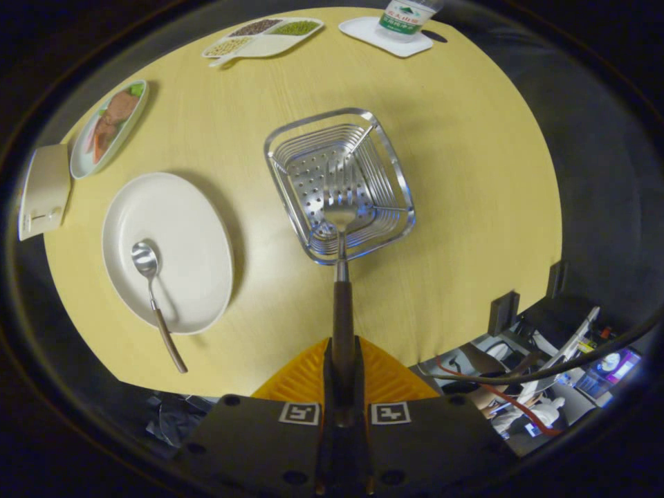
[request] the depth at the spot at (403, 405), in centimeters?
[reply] 6.0
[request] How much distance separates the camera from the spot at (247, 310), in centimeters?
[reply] 24.4
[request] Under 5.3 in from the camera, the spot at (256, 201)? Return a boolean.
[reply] false
